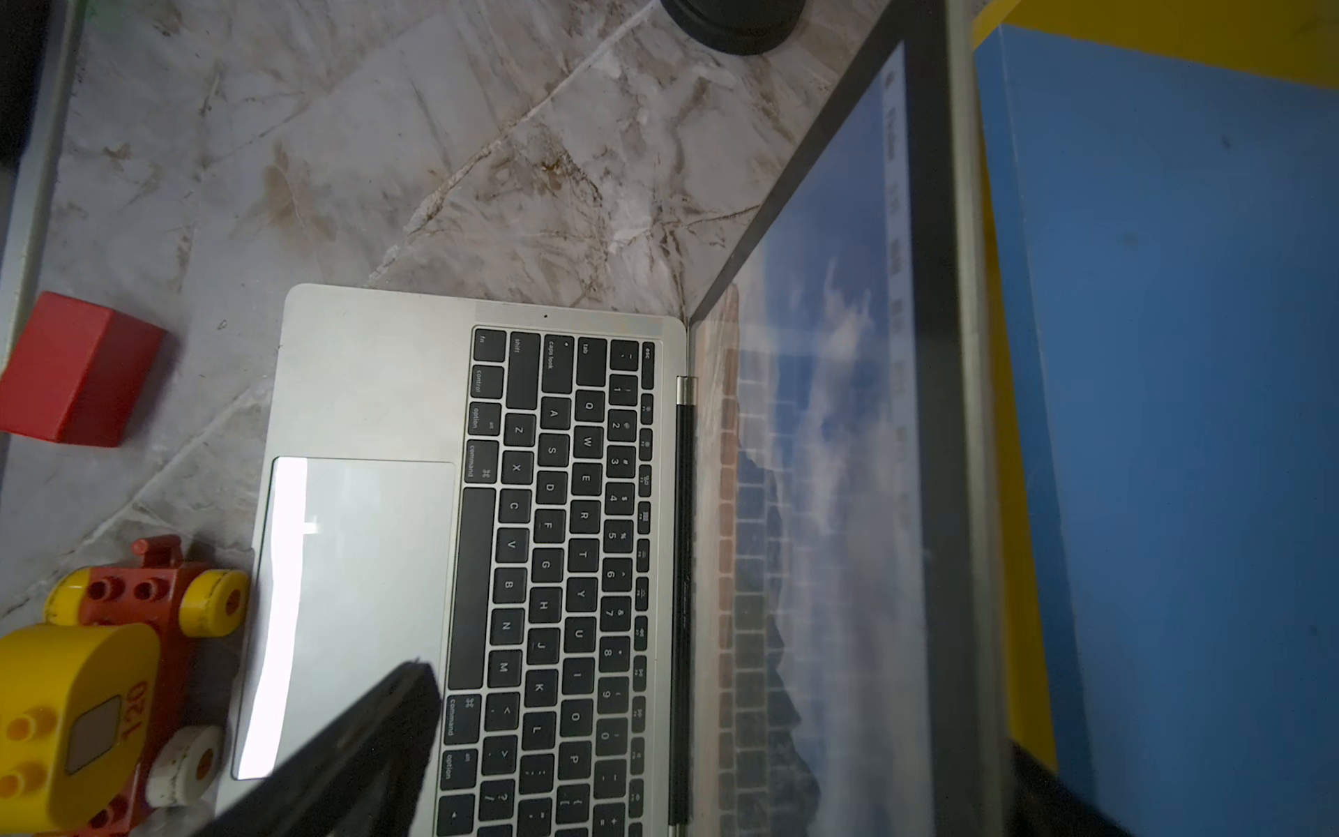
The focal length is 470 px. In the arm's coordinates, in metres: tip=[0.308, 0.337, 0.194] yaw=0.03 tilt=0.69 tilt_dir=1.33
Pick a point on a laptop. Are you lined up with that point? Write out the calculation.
Laptop: at (662, 524)
Spot straight below the gripper: (595, 575)
Offset right in the image: about 0.037 m
Offset up in the image: about 0.026 m
Image right, in the arm's axes = (cos(yaw), sin(yaw)) = (cos(0.03), sin(0.03)) = (1.000, 0.030)
Image up, in the arm's axes = (-sin(yaw), cos(yaw)) = (-0.030, 1.000)
Move = offset right * image right + offset up * image up = 0.037 * (1.000, 0.030) + 0.026 * (-0.030, 1.000) = (0.036, 0.027) m
New position = tip + move = (0.308, 0.337) + (0.036, 0.027) = (0.344, 0.364) m
Length of the move = sqrt(0.036^2 + 0.027^2) = 0.045 m
Lined up (within 0.02 m)? 0.045 >= 0.02, so no
